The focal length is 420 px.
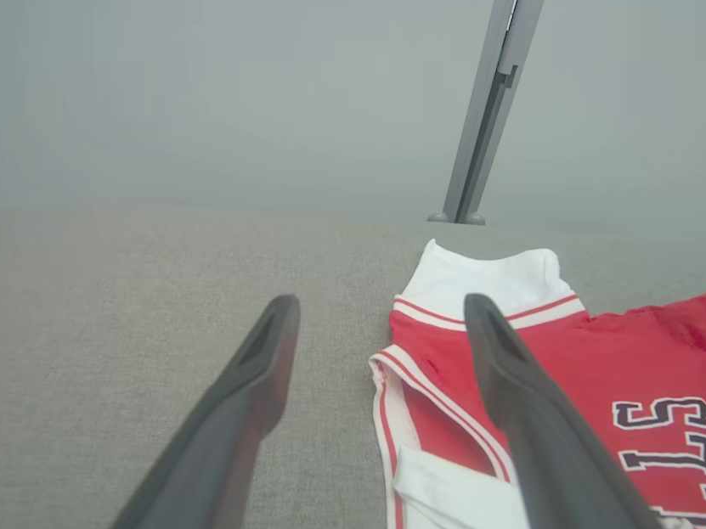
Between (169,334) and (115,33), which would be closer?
(169,334)

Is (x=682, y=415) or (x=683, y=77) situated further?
(x=683, y=77)

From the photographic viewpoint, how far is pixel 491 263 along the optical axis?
36.4 cm

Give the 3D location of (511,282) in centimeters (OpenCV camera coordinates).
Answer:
(13.5, 1.5, 34.1)

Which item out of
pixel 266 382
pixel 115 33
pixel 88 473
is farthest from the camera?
pixel 115 33

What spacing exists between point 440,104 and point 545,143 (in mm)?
204

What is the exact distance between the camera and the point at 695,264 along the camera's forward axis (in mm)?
434

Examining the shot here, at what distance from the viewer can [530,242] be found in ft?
1.416

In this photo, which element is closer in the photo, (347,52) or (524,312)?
(524,312)

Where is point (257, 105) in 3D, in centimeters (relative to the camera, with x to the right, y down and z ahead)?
(-14.1, -23.9, 64.4)

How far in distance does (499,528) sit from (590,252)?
340mm

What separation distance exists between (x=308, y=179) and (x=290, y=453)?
55.0 centimetres

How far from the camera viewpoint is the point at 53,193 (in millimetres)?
703

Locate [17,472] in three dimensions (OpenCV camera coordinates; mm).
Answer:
(-160, 99, 202)

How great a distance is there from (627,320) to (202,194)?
25.14 inches

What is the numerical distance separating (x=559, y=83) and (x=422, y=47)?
0.233m

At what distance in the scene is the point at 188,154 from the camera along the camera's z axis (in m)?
0.677

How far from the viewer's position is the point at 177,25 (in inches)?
22.83

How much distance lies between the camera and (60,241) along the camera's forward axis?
366mm

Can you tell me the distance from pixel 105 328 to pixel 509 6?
645 millimetres

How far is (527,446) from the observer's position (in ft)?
0.224

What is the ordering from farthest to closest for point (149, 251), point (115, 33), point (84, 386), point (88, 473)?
point (115, 33) > point (149, 251) > point (84, 386) > point (88, 473)

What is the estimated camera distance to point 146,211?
425 millimetres
